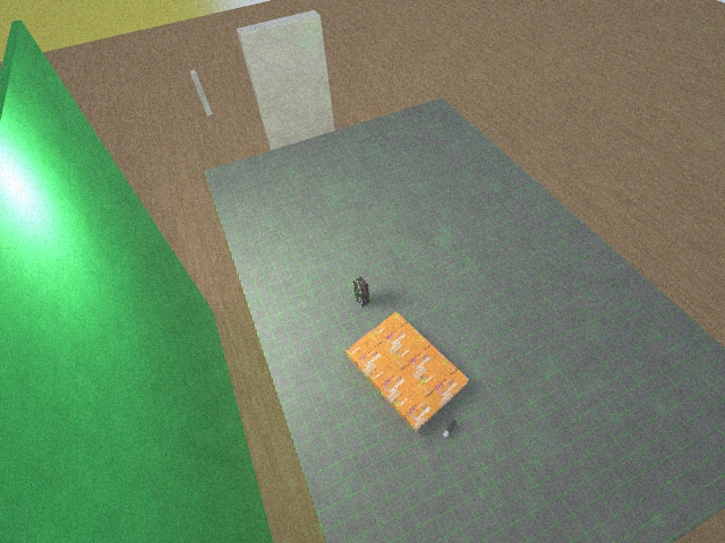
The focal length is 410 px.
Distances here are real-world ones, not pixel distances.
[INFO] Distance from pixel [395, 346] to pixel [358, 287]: 165 mm
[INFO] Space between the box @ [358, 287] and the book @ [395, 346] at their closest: 75 mm
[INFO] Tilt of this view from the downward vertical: 38°
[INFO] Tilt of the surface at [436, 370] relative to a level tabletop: 0°
